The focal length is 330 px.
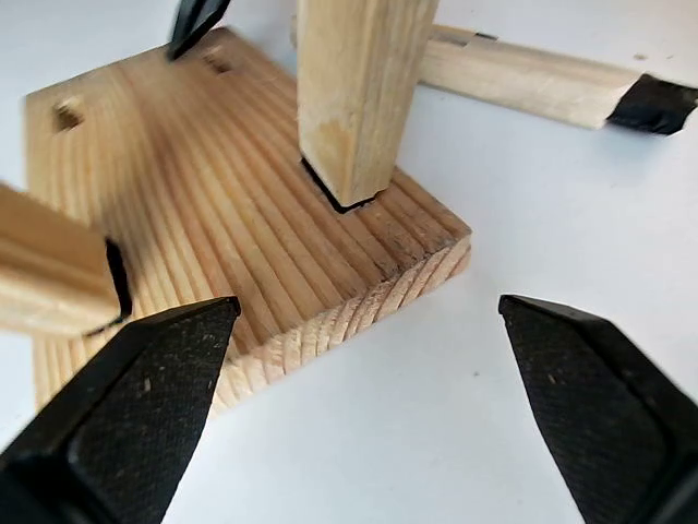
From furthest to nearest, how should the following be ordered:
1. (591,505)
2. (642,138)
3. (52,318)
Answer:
(642,138)
(52,318)
(591,505)

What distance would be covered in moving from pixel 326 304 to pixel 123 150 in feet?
0.460

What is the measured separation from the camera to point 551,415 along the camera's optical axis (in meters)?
0.075

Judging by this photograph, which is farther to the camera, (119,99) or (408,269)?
(119,99)

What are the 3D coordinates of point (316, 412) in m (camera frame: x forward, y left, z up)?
(0.114, 0.014, -0.045)

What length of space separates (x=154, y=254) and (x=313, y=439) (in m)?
0.092

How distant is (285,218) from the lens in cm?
13.1

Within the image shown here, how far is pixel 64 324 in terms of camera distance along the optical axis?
0.359 ft

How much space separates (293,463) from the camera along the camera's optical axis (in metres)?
0.108

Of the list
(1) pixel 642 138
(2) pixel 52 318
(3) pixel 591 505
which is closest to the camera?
(3) pixel 591 505

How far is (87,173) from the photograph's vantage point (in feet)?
0.519

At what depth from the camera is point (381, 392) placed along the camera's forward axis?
114mm

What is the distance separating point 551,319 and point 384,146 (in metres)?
0.076

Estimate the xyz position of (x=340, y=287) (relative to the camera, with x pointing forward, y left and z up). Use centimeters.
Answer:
(11.4, 0.6, -0.2)

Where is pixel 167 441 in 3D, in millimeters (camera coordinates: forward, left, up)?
(65, 38, -31)

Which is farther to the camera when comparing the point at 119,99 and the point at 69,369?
the point at 119,99

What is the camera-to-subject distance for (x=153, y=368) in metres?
0.062

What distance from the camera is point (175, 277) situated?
0.401 feet

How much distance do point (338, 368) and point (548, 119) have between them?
0.185 metres

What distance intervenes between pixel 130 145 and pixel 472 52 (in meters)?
0.194

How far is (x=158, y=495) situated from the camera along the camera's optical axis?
0.203ft

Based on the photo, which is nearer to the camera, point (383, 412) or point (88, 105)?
point (383, 412)

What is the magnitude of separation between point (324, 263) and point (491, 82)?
0.160 meters
